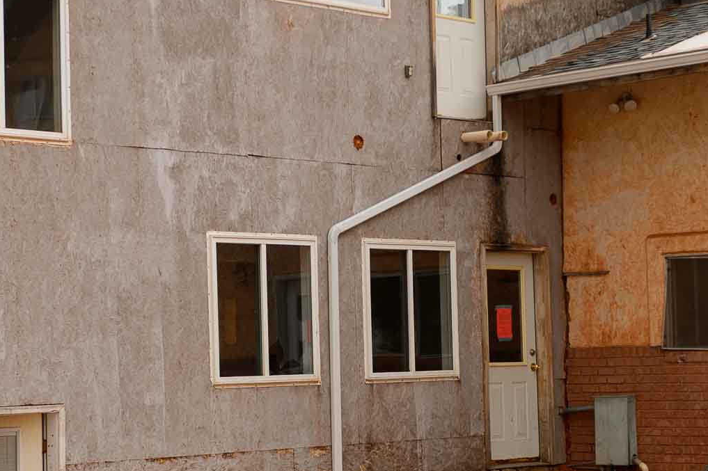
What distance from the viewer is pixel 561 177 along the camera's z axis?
15.3 meters

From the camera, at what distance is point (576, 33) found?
50.9 feet

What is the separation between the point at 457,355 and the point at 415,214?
1407mm

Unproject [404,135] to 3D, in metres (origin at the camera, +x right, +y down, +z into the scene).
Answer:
(0.47, -0.92, 13.91)

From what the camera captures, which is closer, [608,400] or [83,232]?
[83,232]

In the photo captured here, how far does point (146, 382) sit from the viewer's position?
1180 cm

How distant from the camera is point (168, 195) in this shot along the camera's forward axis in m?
12.1

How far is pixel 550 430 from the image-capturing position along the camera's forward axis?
1503 cm

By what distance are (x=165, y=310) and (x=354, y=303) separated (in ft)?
6.67

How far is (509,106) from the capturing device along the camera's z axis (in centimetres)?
1484

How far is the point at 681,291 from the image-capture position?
1444cm

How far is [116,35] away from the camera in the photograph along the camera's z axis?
38.9 feet

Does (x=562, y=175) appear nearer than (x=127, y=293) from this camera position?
No

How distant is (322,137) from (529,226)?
8.97 ft

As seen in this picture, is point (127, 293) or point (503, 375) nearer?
point (127, 293)

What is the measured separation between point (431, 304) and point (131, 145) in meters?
3.59

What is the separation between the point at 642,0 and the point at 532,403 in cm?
459

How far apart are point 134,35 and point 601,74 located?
431 cm

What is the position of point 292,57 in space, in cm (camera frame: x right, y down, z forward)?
(-53, -153, 1306)

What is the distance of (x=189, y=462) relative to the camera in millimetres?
12034

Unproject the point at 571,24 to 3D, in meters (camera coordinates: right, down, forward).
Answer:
(2.22, -2.16, 15.53)
